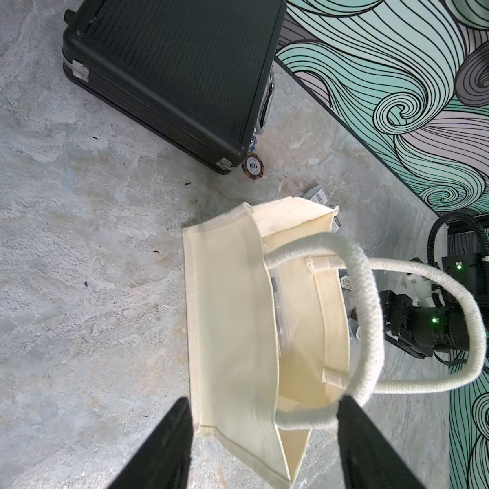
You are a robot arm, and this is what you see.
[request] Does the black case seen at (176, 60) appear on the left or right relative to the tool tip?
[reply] Left
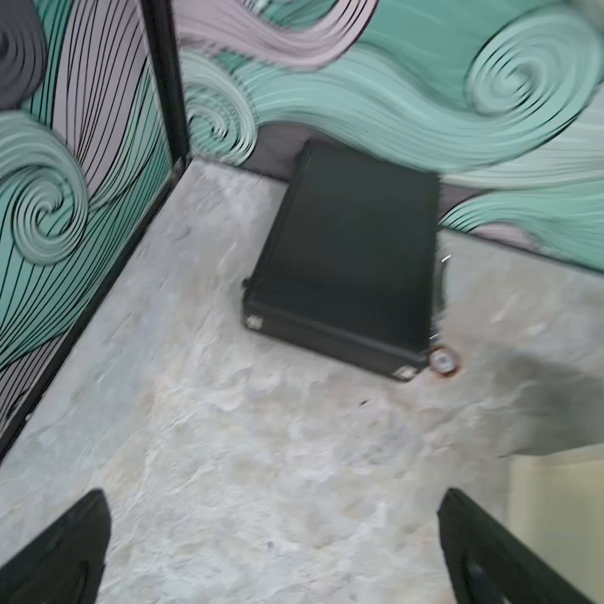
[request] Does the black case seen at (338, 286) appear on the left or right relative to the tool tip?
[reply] Right
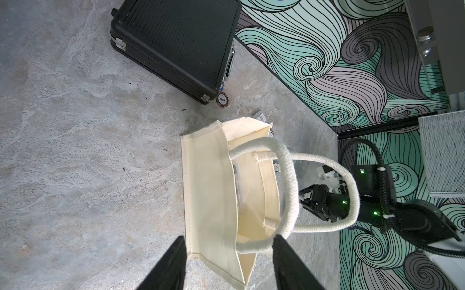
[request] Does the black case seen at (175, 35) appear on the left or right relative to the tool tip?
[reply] Left
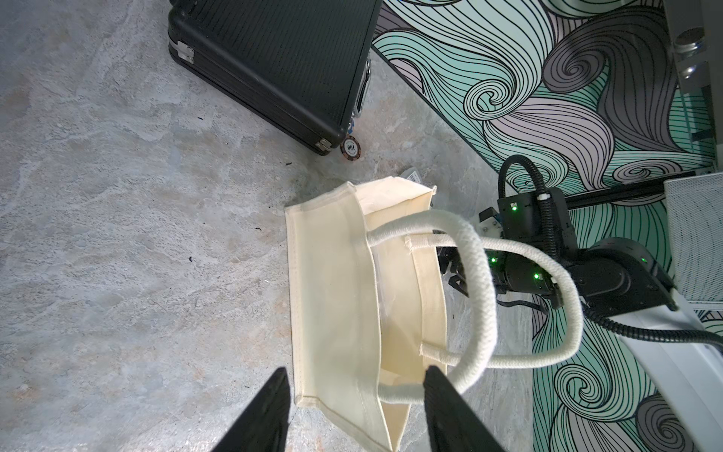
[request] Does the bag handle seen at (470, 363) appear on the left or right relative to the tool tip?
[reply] Right
